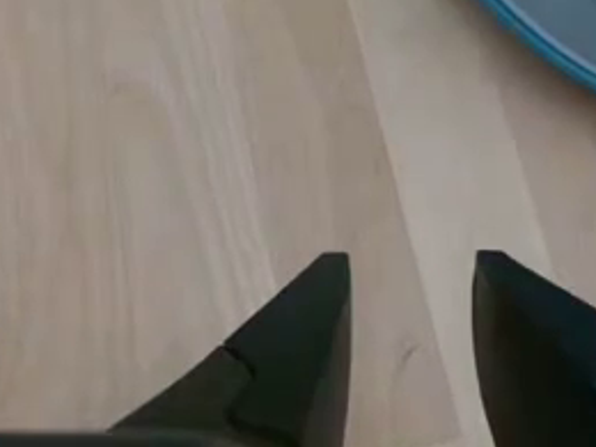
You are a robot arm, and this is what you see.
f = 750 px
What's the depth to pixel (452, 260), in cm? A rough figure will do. I'd estimate 25 centimeters.
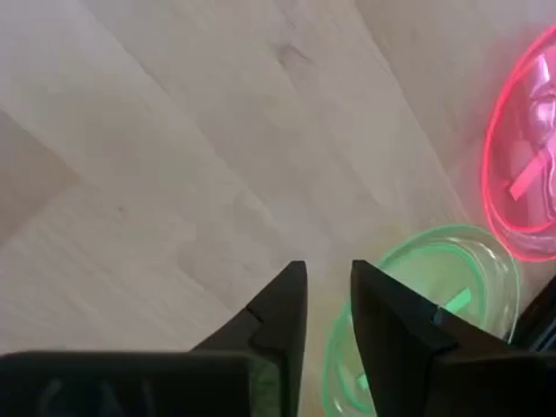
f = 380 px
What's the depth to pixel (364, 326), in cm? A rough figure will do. I'd estimate 9 centimeters.
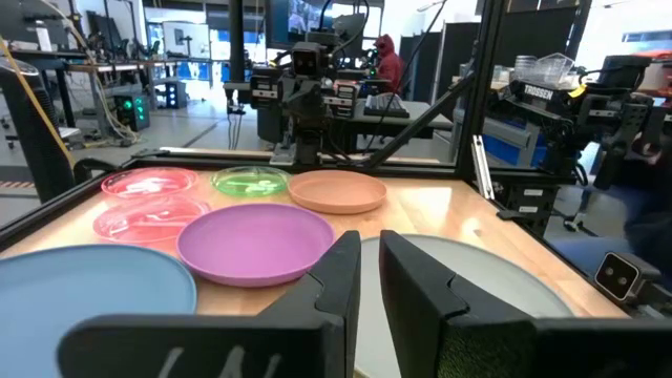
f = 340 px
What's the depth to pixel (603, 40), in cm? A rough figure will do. I'd estimate 350 centimeters.
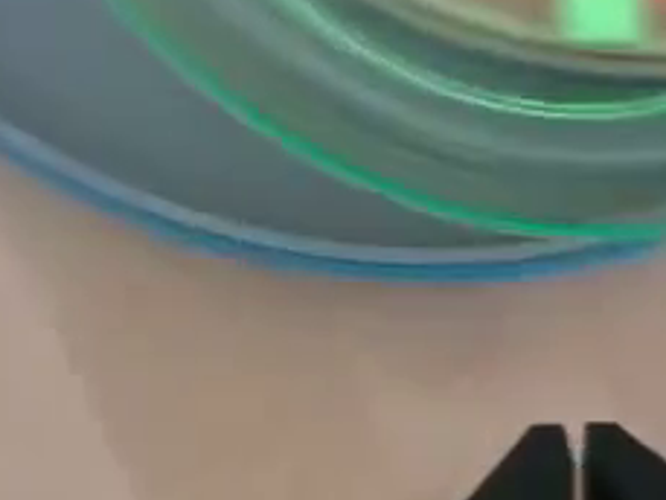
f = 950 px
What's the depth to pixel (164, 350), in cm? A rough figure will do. I'd estimate 18 centimeters.
